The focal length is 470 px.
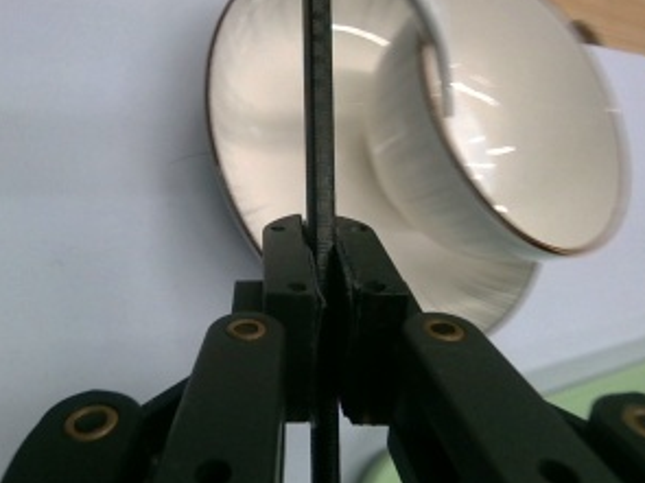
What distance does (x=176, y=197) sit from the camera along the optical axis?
0.606 ft

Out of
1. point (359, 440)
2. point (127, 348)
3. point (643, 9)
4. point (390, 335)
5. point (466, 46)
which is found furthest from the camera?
point (643, 9)

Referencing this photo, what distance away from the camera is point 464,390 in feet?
0.209

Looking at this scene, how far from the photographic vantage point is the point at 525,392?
6.4 cm

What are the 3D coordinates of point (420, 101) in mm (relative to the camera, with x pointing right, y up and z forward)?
(32, 46, 161)

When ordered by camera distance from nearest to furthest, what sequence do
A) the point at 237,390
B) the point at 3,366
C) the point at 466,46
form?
the point at 237,390, the point at 3,366, the point at 466,46

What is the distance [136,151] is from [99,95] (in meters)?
0.027

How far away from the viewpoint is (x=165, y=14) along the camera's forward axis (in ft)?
0.660

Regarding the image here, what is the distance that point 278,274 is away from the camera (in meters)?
0.084

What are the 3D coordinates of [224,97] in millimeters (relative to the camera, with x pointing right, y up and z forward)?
(-40, 58, 186)

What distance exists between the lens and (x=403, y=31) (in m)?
0.175

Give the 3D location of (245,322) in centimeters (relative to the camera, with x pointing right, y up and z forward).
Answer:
(-1.2, -1.3, 7.5)

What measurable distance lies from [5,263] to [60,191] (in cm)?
3.2

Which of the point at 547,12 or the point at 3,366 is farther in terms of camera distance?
the point at 547,12

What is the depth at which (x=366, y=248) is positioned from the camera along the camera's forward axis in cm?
9.7

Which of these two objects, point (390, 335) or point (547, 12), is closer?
point (390, 335)

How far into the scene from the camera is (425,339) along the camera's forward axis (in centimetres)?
7.4

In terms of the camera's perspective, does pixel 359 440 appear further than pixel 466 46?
No

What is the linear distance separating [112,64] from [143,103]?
0.020m

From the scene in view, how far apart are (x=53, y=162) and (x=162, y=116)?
0.048 meters

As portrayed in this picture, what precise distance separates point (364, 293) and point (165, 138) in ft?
0.454

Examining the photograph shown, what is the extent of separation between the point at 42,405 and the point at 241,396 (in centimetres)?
12.4

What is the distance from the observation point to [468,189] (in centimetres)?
15.9
